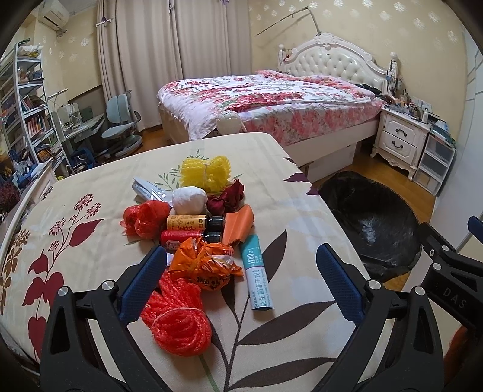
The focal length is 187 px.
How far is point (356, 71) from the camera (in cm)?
151.0
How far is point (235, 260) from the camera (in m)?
0.191
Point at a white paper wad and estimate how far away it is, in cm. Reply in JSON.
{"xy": [190, 200], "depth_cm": 21.5}
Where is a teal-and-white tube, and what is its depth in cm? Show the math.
Pixel: (258, 274)
Opposite edges: (245, 275), (266, 271)
Apparent span = √((266 − 245)² + (275 − 271)²) = 21 px
Real span ≈ 2.0 cm
Distance from the camera = focal length × real span ÷ apparent span = 187 × 2.0 ÷ 21 = 17.8 cm
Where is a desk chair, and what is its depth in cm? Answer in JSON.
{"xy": [120, 120], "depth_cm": 196.8}
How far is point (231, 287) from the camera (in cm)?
16.6
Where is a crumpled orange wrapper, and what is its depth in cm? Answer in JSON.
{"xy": [205, 265], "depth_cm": 14.4}
